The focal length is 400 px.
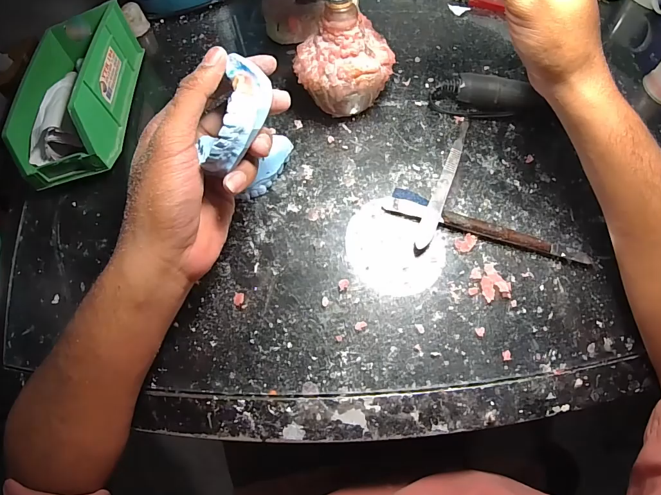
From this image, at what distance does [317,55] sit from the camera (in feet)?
0.894

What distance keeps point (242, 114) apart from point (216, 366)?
0.176 m

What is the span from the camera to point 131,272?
0.203 m

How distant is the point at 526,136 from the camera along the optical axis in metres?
0.310

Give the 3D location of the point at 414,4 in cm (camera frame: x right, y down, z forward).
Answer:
(8.7, -26.9, 37.0)

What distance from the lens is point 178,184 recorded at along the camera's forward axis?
20.1cm

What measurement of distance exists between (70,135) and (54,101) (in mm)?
58

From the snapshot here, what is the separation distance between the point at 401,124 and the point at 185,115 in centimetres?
18.7

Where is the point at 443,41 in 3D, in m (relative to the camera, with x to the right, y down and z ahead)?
(0.110, -0.209, 0.349)

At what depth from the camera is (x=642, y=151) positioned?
0.558 ft

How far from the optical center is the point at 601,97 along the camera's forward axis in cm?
17.3

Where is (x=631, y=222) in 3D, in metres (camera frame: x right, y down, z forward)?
(0.186, -0.015, 0.194)

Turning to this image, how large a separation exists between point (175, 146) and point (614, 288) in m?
0.334

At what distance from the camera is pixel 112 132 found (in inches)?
12.84

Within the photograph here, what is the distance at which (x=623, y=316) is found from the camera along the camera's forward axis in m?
0.254

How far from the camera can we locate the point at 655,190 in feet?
0.562

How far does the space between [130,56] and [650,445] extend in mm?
585
